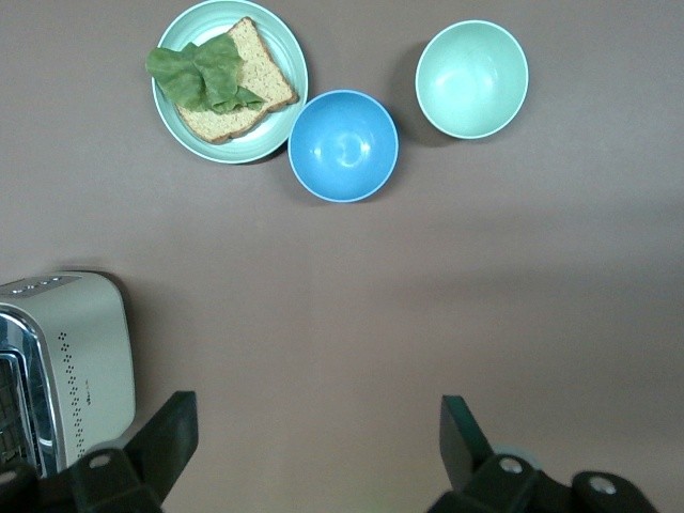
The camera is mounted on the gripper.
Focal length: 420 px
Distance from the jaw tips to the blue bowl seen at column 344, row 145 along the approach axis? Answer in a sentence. The forward offset of the blue bowl seen at column 344, row 145 from the gripper's fingertips along the approach axis is 0.411 m.
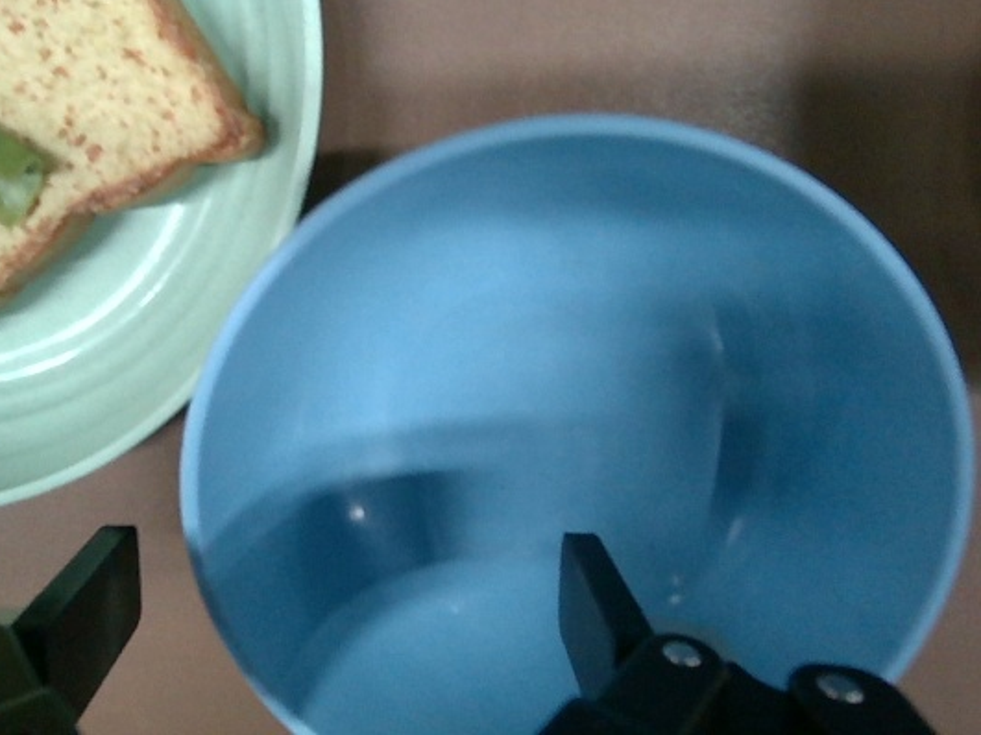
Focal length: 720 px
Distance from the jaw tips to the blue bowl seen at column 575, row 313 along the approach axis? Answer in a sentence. The forward offset of the blue bowl seen at column 575, row 313 from the gripper's fingertips along the approach axis is 0.010 m.
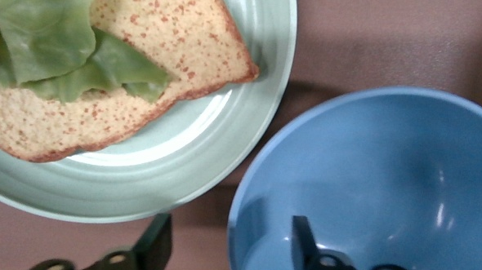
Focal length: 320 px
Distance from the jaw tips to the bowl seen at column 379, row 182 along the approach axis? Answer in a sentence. The forward offset of the bowl seen at column 379, row 182 from the gripper's fingertips along the approach axis is 0.022 m.
